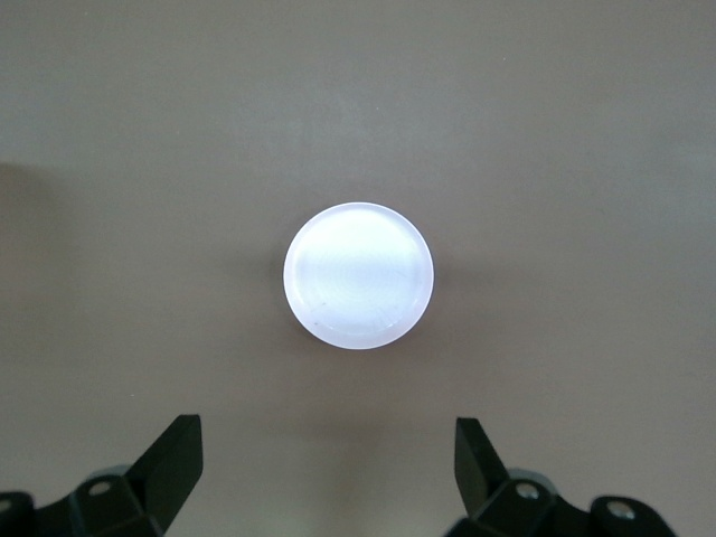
(1) Determine whether the surface at column 284, row 505 or the surface at column 415, row 107 is closer to the camera. Answer in JSON.
Solution: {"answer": "surface at column 415, row 107"}
(2) Is the camera more than 10 in away from the surface at column 514, row 374? Answer in JSON.
Solution: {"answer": true}
(3) From where this photo was taken, how far away is the surface at column 550, row 27 in inches? Answer in JSON.
Solution: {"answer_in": 19.7}
(4) How far back from the lens is the surface at column 177, row 371 in inches? Answer in JSON.
Solution: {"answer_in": 22.5}
(5) How far is the surface at column 304, row 256 from where the picture was taken in inches? Answer in JSON.
Solution: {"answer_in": 21.4}
(6) distance camera the surface at column 370, row 290
(in inches) Answer in JSON.
Solution: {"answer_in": 21.8}
(7) Determine the distance from the surface at column 370, row 290 to the surface at column 550, row 27. (in inches) Answer in JSON.
Solution: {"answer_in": 14.9}
